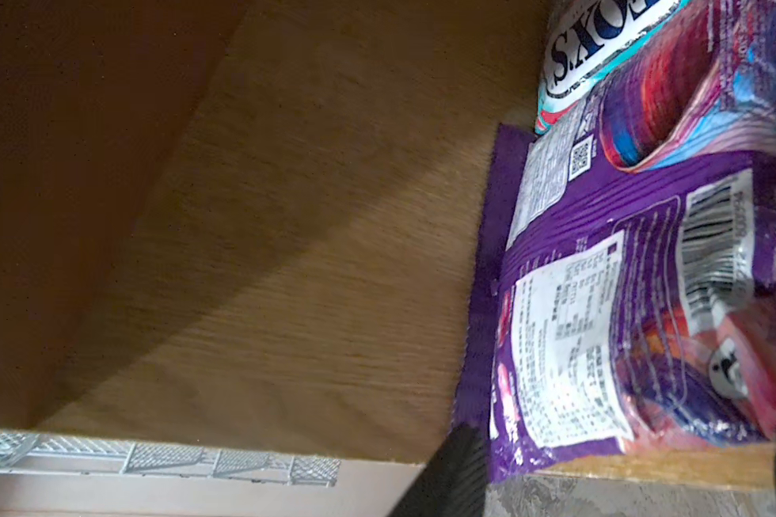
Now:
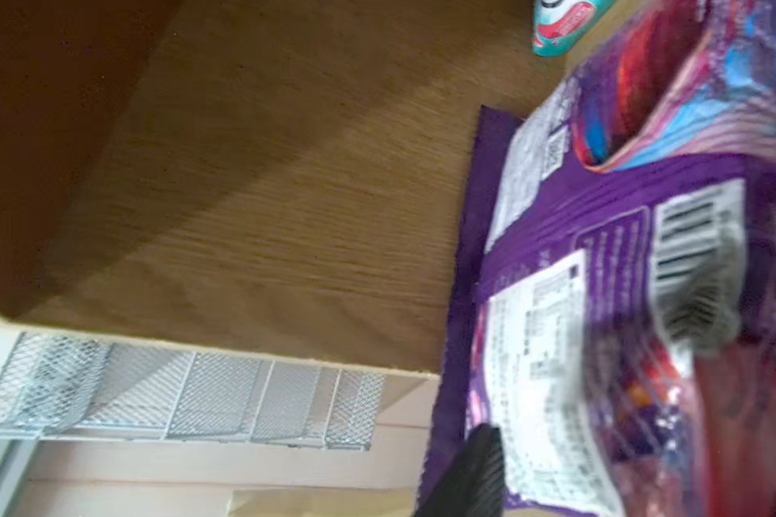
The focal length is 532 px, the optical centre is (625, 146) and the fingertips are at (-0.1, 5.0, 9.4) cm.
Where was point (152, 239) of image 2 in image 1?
[166, 339]
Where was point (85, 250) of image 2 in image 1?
[101, 353]
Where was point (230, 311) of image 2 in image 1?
[239, 410]
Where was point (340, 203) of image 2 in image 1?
[347, 294]
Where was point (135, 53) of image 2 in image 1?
[159, 153]
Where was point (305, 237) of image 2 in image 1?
[312, 332]
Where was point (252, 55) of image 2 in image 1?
[268, 147]
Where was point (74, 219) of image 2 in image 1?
[93, 322]
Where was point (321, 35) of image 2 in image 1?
[334, 123]
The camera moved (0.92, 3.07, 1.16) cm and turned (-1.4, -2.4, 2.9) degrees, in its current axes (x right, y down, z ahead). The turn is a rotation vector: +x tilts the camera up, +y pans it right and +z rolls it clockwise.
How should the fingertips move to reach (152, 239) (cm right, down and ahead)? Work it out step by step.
In image 1: (166, 339)
Lens distortion: small
With the camera's turn undone = (166, 339) rotated by (1.4, 2.4, -2.9) degrees = (217, 340)
Parallax in y = 340 - 239 = 101 px
Pixels from centre = 340 - 146 = 194 px
Depth = (focal length * move down - pixels from centre * move ahead) / parallax = (532 * 3.07 - 194 * 1.16) / 101 = (1633.24 - 225.04) / 101 = 1408.2 / 101 = 13.9 cm
Right of the camera = (x - centre x) * depth / focal length = (152 - 625) * 13.9 / 532 = -12.4 cm
Down from the camera = (y - centre y) * depth / focal length = (239 - 146) * 13.9 / 532 = 2.4 cm
From the fingertips = (right, down, depth) - fingertips = (-12.4, 2.4, 13.9) - (-0.1, 5.0, 9.4) = (-12.3, -2.6, 4.5) cm
Between the fingers? no
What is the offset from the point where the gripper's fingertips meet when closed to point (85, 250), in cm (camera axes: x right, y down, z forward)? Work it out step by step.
In image 1: (101, 353)
Lens distortion: small
With the camera's turn undone = (101, 353) rotated by (1.4, 2.4, -2.9) degrees = (158, 355)
Parallax in y = 355 - 250 = 105 px
Pixels from centre = 355 - 146 = 209 px
Depth = (focal length * move down - pixels from centre * move ahead) / parallax = (532 * 3.07 - 209 * 1.16) / 105 = (1633.24 - 242.44) / 105 = 1390.8 / 105 = 13.2 cm
Right of the camera ≈ -13.4 cm
Down from the camera ≈ 2.4 cm
From the fingertips = (right, down, depth) - fingertips = (-13.4, 2.4, 13.2) - (-0.1, 5.0, 9.4) = (-13.3, -2.6, 3.8) cm
Between the fingers? no
